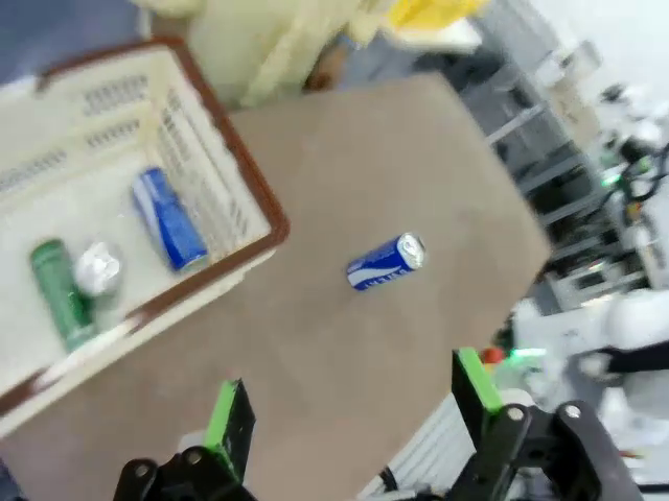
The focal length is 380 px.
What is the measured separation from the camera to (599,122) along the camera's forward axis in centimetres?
241.3

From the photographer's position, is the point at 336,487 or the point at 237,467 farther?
the point at 336,487

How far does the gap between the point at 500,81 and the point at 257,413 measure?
4.23m

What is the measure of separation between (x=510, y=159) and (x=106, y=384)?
3.27m

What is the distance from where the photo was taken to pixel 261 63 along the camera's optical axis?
1.779 feet

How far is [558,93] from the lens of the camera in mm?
2109

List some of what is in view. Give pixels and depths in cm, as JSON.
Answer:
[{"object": "basket", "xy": [256, 183], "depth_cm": 32.5}, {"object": "table", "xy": [324, 355], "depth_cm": 53.5}, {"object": "blue can", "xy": [168, 218], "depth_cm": 41.9}, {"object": "green can", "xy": [62, 292], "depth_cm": 33.5}]

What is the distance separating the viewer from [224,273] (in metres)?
0.29

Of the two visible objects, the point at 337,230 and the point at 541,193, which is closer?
the point at 337,230

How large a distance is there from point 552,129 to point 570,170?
2.334 ft

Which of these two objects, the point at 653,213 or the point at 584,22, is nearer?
the point at 653,213

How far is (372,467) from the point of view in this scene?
1.702ft

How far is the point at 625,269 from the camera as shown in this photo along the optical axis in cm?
235.8

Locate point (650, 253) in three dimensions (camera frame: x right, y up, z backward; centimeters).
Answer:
(216.8, 12.1, -202.3)

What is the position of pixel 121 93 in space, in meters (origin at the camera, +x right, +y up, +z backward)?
(-0.247, 0.198, -0.341)

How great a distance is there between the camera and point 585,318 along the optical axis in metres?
0.77

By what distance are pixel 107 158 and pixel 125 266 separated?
0.16m

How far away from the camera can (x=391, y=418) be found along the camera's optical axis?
22.00 inches
